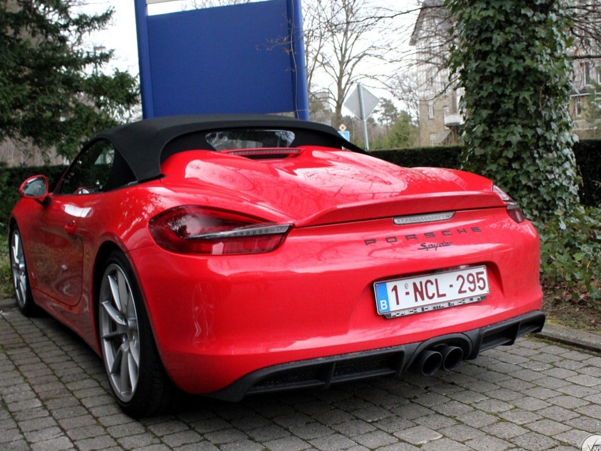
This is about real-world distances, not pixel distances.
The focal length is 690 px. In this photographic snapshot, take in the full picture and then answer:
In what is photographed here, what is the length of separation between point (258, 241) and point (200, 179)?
1.96ft

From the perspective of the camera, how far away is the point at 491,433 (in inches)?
112

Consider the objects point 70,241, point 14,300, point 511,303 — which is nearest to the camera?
point 511,303

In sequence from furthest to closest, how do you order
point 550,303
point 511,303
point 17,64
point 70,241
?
1. point 17,64
2. point 550,303
3. point 70,241
4. point 511,303

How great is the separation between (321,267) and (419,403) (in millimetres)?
970

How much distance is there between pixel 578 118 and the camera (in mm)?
56168

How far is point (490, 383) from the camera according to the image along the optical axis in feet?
11.4

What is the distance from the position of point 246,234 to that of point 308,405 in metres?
1.02

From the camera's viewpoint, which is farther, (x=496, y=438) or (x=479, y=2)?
(x=479, y=2)

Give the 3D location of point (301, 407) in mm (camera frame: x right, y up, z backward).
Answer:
(3, -859, -3249)

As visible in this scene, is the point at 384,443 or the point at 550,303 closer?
the point at 384,443

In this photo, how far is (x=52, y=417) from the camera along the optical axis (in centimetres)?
324

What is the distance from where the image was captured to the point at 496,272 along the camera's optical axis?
3.13m

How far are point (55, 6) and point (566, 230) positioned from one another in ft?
30.5

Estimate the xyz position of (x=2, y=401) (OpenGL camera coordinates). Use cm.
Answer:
(-153, -90, -352)

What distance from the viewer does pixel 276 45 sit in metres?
8.57

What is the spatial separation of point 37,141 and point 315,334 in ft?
33.1

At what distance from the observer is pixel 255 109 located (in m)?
8.82

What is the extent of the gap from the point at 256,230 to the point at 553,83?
15.9 ft

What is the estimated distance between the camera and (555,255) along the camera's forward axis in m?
5.75

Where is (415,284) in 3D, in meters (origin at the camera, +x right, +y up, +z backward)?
(0.48, -0.25, -2.88)

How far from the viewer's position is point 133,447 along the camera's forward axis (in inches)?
112

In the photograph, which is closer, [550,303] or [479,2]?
[550,303]
